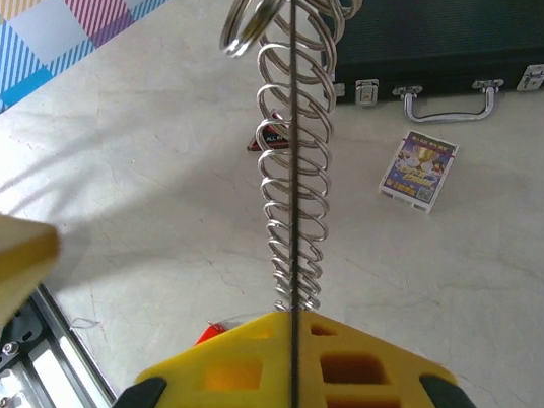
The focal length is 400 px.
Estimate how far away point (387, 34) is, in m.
0.484
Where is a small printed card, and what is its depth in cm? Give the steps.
Position in the image: (416, 173)
Endpoints: (394, 158), (443, 181)
Size in pixels = √((443 − 394)² + (181 − 158)²) = 54 px
True size ≈ 5.9 cm
Depth = focal length × true size / size in pixels = 400 × 5.9 / 54 = 43.7 cm
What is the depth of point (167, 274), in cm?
43.6
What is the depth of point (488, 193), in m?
0.436
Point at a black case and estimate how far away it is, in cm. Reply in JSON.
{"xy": [450, 25], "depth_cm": 47.9}
